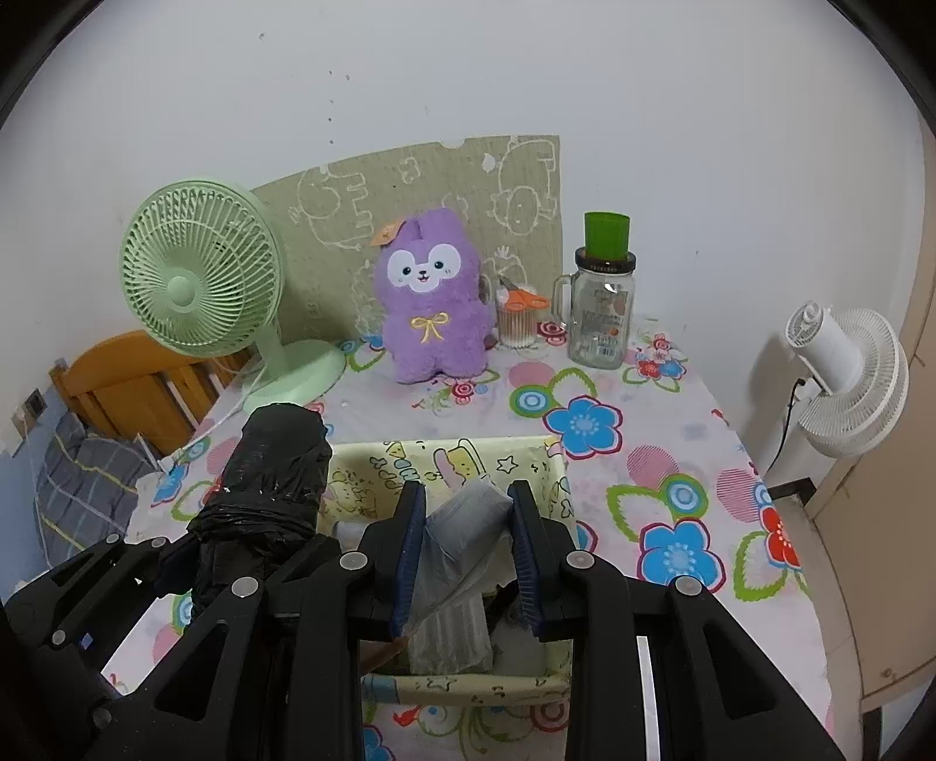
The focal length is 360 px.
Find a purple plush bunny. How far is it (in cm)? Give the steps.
Location: (437, 323)
Edges: (383, 306), (478, 287)
Size in the image = sqrt((478 - 383)^2 + (306 - 287)^2) = 97 px
Actual size: about 11.9 cm
Distance from the camera = focal length * actual size / size in the image = 360 * 11.9 / 97 = 44.2 cm
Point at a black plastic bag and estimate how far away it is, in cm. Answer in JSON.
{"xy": [261, 513], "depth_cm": 10.6}
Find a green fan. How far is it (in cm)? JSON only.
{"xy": [203, 268], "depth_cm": 26.8}
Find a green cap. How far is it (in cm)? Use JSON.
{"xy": [606, 228], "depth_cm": 33.2}
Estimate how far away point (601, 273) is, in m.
0.355
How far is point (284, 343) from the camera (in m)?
0.579
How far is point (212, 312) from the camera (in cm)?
30.1
